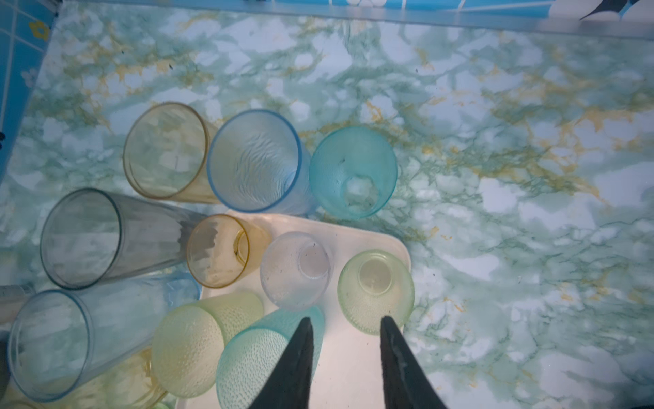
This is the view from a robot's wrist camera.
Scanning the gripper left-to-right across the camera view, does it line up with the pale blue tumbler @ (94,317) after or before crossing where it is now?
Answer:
before
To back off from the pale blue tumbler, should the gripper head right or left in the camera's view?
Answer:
right
